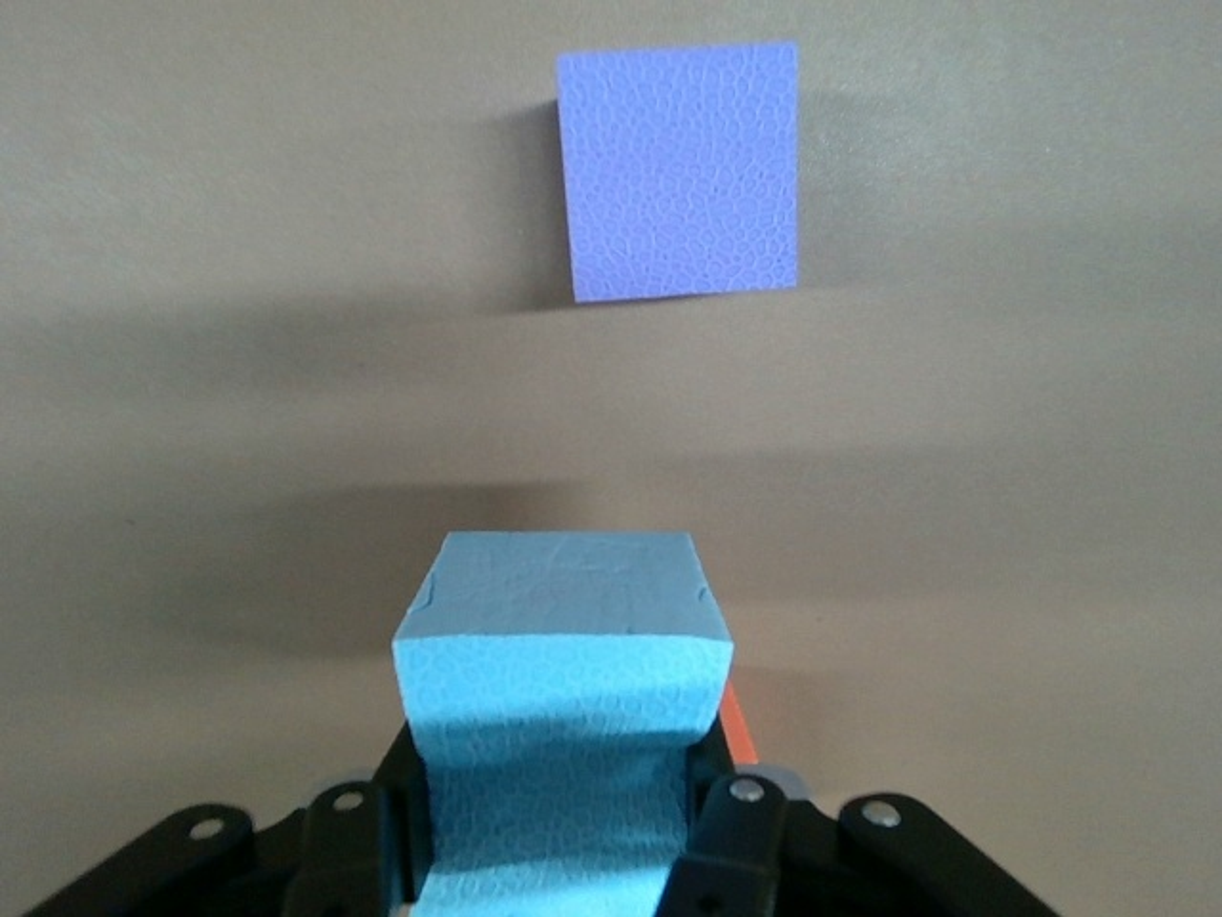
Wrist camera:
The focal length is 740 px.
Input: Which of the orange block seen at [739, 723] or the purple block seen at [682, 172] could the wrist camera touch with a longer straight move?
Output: the orange block
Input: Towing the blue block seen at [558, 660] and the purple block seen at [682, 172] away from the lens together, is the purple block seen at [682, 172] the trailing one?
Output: no
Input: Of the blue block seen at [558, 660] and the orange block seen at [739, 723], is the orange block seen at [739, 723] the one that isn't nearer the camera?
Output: yes
